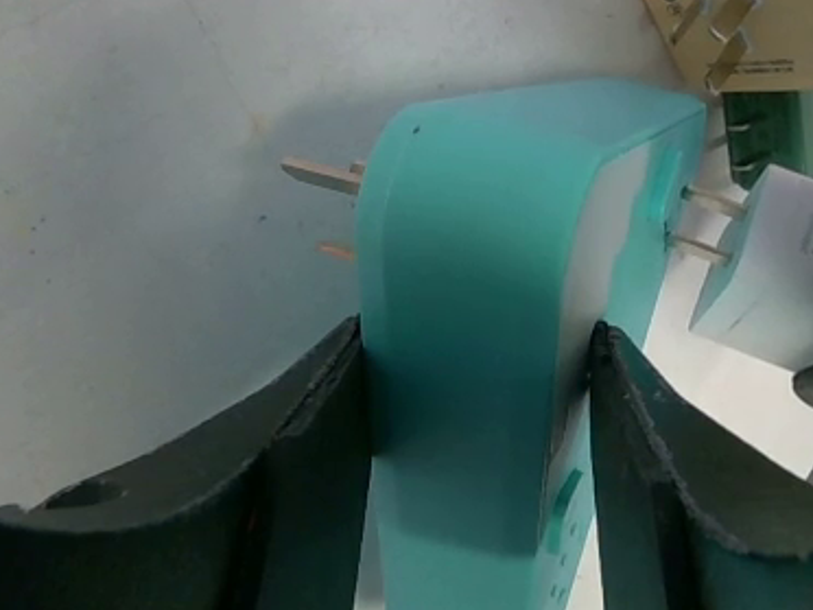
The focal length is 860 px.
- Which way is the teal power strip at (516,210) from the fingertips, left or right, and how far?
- right: 0.005 metres
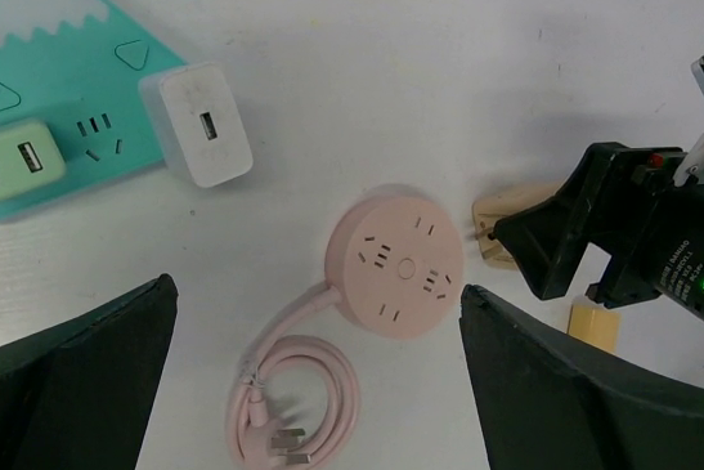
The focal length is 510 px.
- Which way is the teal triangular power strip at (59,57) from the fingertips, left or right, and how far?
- left: 0.131 metres
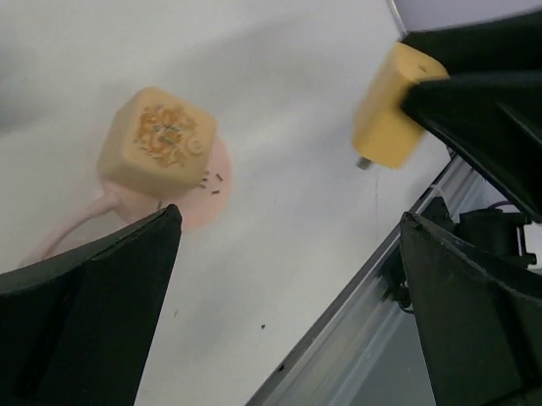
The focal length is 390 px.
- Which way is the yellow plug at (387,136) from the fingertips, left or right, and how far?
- right: 0.041 metres
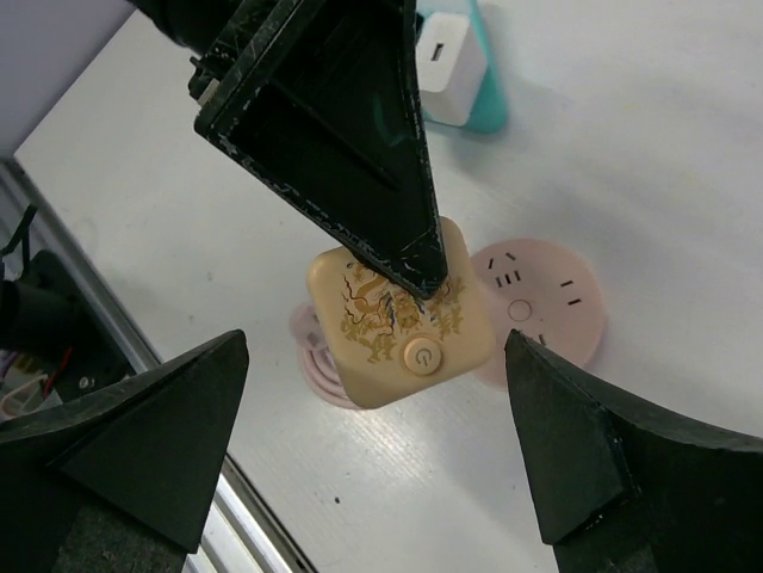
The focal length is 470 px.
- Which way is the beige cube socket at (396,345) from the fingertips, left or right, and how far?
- right: 0.007 metres
